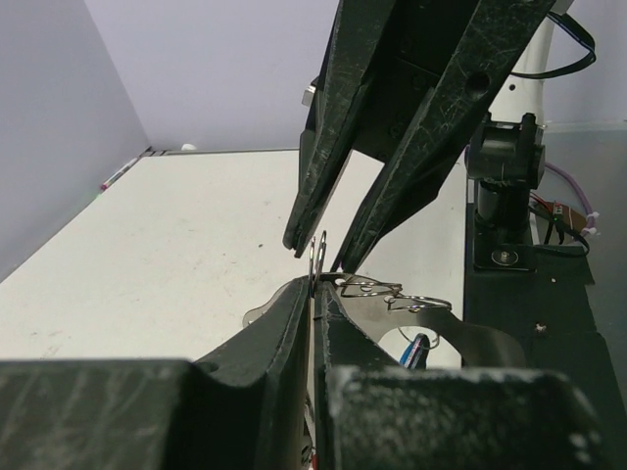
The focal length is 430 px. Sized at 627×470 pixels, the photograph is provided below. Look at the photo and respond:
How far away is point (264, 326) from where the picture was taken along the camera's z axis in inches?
3.85

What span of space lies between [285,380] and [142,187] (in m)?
0.862

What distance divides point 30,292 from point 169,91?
20.04 inches

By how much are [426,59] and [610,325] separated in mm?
390

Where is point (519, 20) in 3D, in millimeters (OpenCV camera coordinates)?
(69, -71, 138)

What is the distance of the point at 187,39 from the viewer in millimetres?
853

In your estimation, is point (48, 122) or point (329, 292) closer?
point (329, 292)

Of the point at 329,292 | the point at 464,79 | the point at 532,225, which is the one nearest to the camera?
the point at 329,292

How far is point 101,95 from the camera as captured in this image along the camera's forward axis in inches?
36.02

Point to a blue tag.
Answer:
[419, 348]

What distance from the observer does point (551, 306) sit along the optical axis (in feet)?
1.446

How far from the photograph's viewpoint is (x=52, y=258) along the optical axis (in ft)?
2.343

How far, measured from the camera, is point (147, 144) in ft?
3.447

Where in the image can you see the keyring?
(373,286)

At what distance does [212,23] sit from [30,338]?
62.4 centimetres

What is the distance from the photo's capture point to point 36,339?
565mm

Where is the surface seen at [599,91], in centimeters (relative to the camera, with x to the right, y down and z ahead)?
(48.1, -24.1, 69.3)

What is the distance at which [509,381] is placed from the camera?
0.105 feet

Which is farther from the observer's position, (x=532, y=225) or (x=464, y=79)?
(x=532, y=225)
